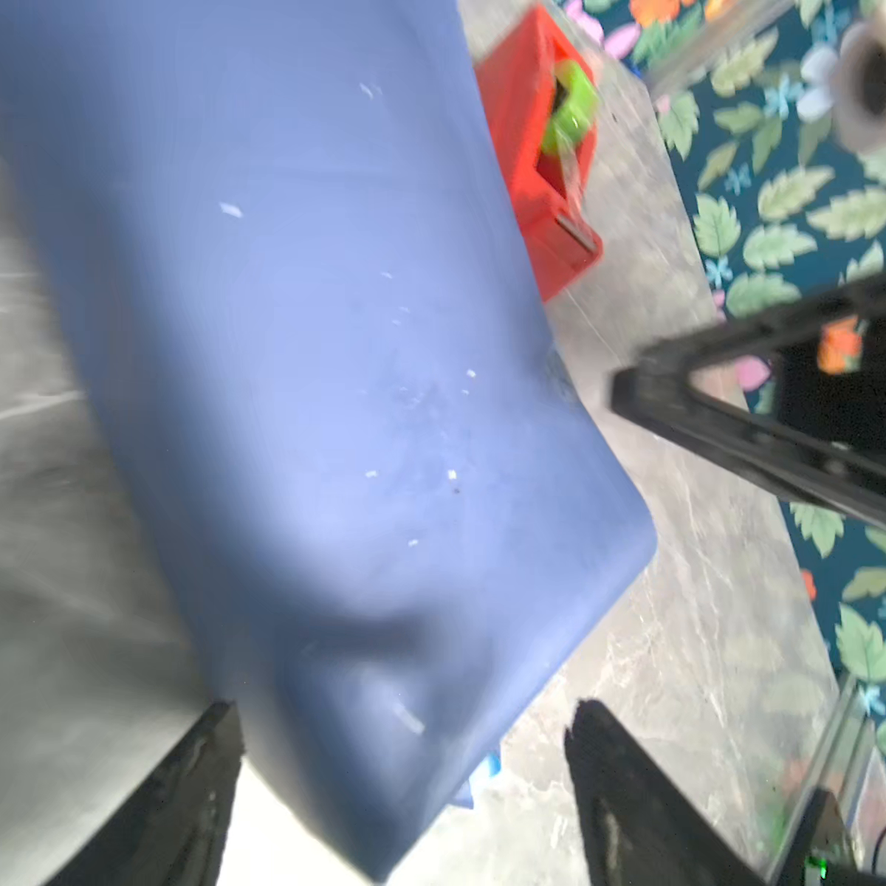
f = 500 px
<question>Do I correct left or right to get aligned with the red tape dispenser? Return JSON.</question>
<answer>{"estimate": "right"}</answer>
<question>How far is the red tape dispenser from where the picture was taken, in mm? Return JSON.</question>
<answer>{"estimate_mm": 263}</answer>
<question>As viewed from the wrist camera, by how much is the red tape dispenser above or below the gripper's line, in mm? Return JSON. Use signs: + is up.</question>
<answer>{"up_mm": 135}</answer>
